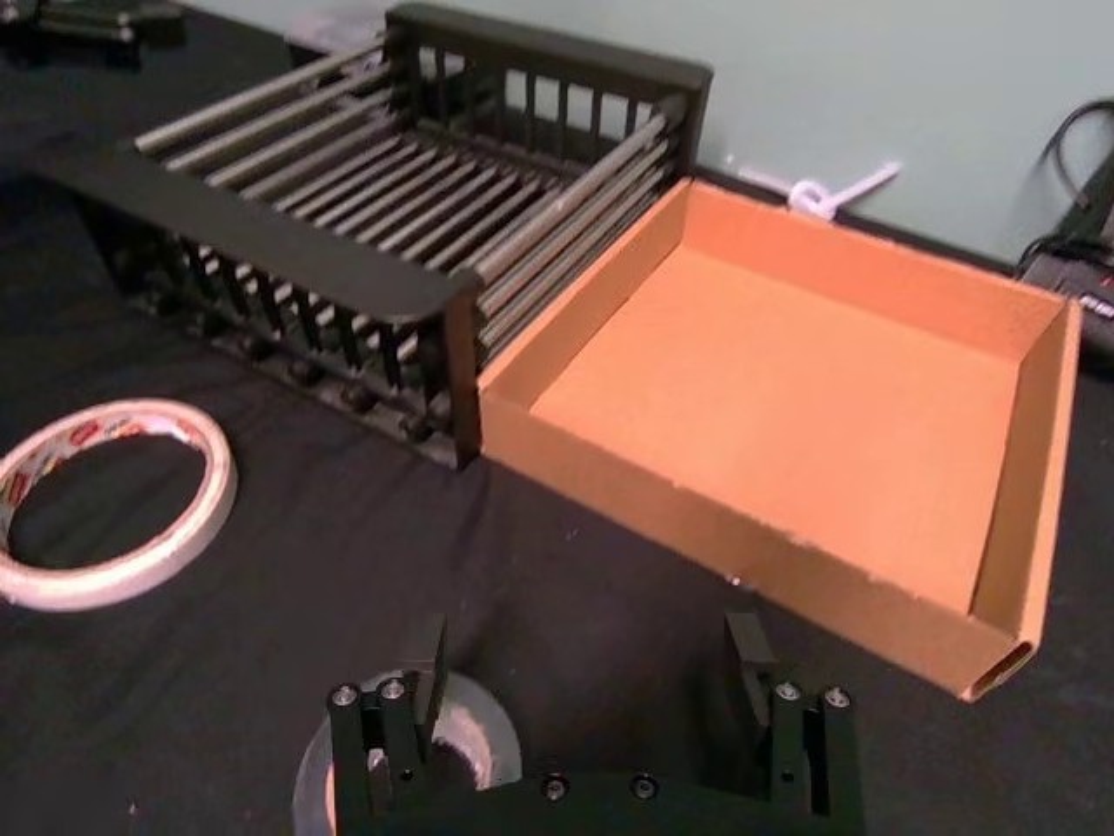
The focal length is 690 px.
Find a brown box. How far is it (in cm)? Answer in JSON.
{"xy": [818, 408], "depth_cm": 31.3}
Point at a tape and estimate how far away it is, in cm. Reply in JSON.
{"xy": [63, 591], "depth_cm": 23.3}
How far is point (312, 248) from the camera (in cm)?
23.6
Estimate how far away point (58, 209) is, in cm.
41.8
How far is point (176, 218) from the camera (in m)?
0.25
